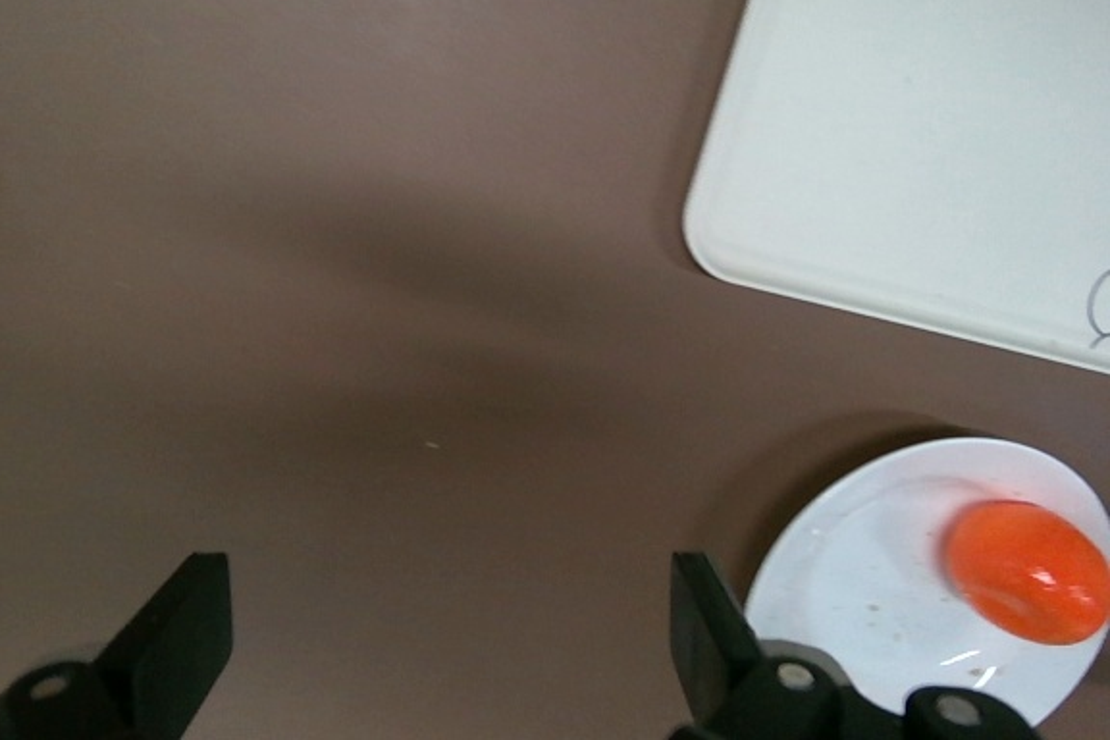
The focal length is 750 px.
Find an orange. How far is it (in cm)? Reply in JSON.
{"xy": [1030, 571], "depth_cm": 40.3}
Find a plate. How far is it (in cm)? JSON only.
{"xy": [860, 586], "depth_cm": 44.6}
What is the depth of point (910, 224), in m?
0.40
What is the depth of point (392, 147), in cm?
36.6
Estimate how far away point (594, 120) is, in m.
0.37
